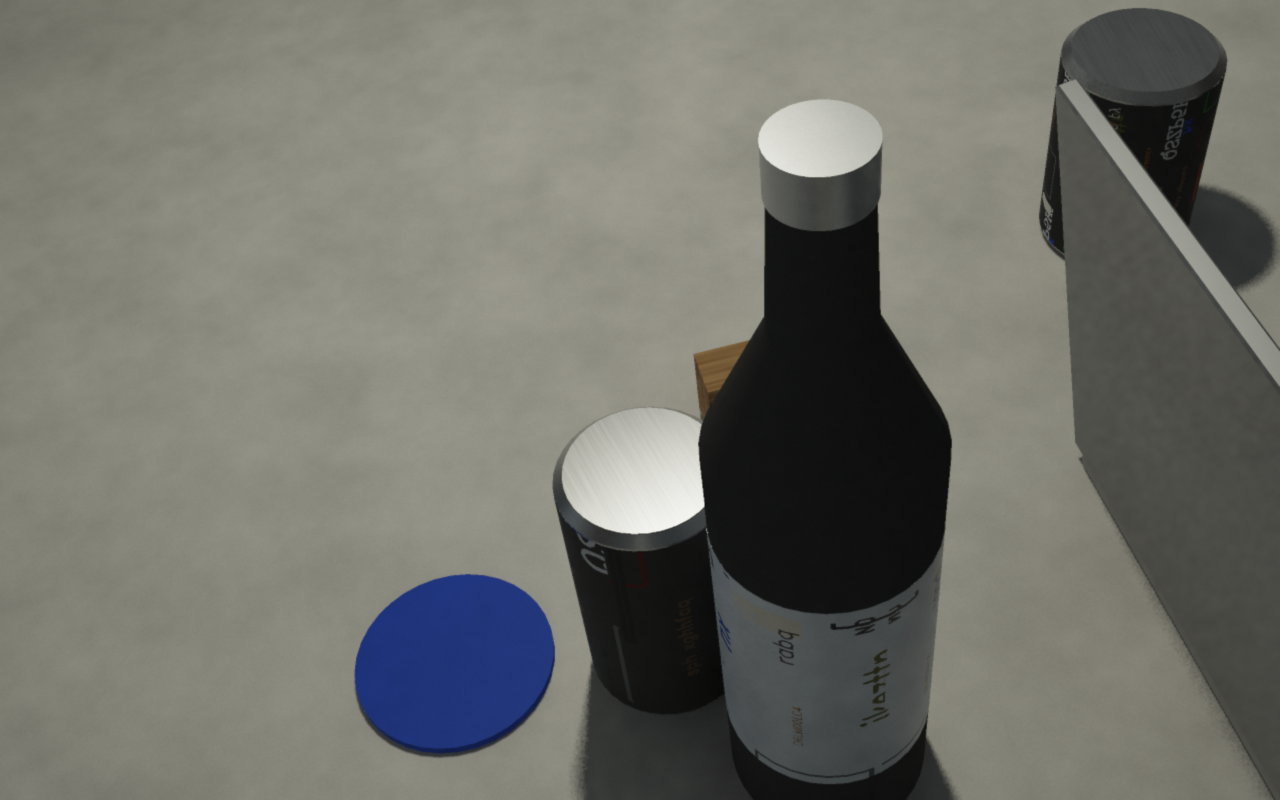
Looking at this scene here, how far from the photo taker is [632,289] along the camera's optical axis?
2.494ft

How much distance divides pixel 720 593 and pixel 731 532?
0.153 feet

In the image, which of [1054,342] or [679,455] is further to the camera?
[1054,342]

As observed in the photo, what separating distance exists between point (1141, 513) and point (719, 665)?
0.181 metres

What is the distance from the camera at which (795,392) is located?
39.5cm

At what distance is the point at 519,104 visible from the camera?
87.8 centimetres

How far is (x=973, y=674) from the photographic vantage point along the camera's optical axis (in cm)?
58.9

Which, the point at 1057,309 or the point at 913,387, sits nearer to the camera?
the point at 913,387

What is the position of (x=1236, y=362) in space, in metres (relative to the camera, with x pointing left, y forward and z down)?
(-0.174, 0.423, -0.011)

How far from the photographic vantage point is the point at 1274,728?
0.511 meters

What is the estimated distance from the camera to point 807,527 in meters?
0.412

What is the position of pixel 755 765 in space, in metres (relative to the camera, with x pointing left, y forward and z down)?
(-0.043, 0.537, 0.135)

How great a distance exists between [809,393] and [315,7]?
688 millimetres

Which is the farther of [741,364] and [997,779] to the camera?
[997,779]

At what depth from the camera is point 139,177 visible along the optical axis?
34.17 inches

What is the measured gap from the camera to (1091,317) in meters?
0.556

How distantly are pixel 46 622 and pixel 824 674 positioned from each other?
14.87 inches
